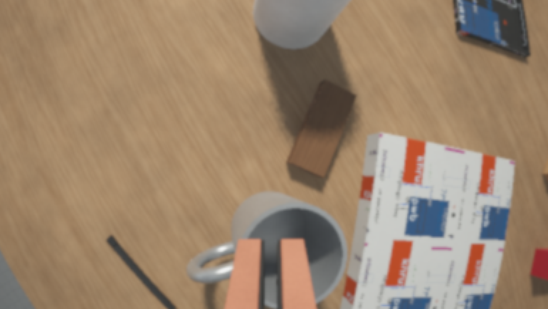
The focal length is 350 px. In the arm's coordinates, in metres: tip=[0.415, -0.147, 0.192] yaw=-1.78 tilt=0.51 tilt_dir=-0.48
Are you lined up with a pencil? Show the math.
Pencil: at (141, 275)
Spot straight below the gripper: (239, 205)
Error right in the picture ≈ -0.086 m
Error up in the picture ≈ -0.062 m
Picture right, in the arm's axes = (cos(yaw), sin(yaw)) = (cos(-1.78), sin(-1.78)) = (-0.208, -0.978)
Picture up, in the arm's axes = (-sin(yaw), cos(yaw)) = (0.978, -0.208)
Move = error right × picture right + error up × picture up = -0.086 × (-0.208, -0.978) + (-0.062) × (0.978, -0.208) = (-0.043, 0.097) m
Goal = tip + move = (0.415, -0.147) + (-0.043, 0.097) = (0.372, -0.050) m
Distance to move = √((-0.043)² + 0.097²) = 0.106 m
Lined up (within 0.02 m)? 0.106 ≥ 0.02, so no
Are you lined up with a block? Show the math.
Block: at (322, 128)
Spot straight below the gripper: (239, 205)
Error right in the picture ≈ 0.069 m
Error up in the picture ≈ 0.066 m
Picture right, in the arm's axes = (cos(yaw), sin(yaw)) = (cos(-1.78), sin(-1.78)) = (-0.208, -0.978)
Picture up, in the arm's axes = (-sin(yaw), cos(yaw)) = (0.978, -0.208)
Move = error right × picture right + error up × picture up = 0.069 × (-0.208, -0.978) + 0.066 × (0.978, -0.208) = (0.050, -0.081) m
Goal = tip + move = (0.415, -0.147) + (0.050, -0.081) = (0.465, -0.228) m
Distance to move = √(0.050² + (-0.081)²) = 0.095 m
Lined up (within 0.02 m)? 0.095 ≥ 0.02, so no
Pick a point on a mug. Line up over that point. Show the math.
Mug: at (275, 227)
Spot straight below the gripper: (239, 205)
Error right in the picture ≈ 0.031 m
Error up in the picture ≈ -0.019 m
Picture right, in the arm's axes = (cos(yaw), sin(yaw)) = (cos(-1.78), sin(-1.78)) = (-0.208, -0.978)
Picture up, in the arm's axes = (-sin(yaw), cos(yaw)) = (0.978, -0.208)
Move = error right × picture right + error up × picture up = 0.031 × (-0.208, -0.978) + (-0.019) × (0.978, -0.208) = (-0.025, -0.026) m
Goal = tip + move = (0.415, -0.147) + (-0.025, -0.026) = (0.390, -0.173) m
Distance to move = √((-0.025)² + (-0.026)²) = 0.036 m
Already lined up (within 0.02 m)? 0.036 ≥ 0.02, so no
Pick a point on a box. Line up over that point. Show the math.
Box: at (424, 244)
Spot straight below the gripper: (239, 205)
Error right in the picture ≈ 0.166 m
Error up in the picture ≈ -0.037 m
Picture right, in the arm's axes = (cos(yaw), sin(yaw)) = (cos(-1.78), sin(-1.78)) = (-0.208, -0.978)
Picture up, in the arm's axes = (-sin(yaw), cos(yaw)) = (0.978, -0.208)
Move = error right × picture right + error up × picture up = 0.166 × (-0.208, -0.978) + (-0.037) × (0.978, -0.208) = (-0.071, -0.155) m
Goal = tip + move = (0.415, -0.147) + (-0.071, -0.155) = (0.344, -0.302) m
Distance to move = √((-0.071)² + (-0.155)²) = 0.170 m
Already lined up (within 0.02 m)? 0.170 ≥ 0.02, so no
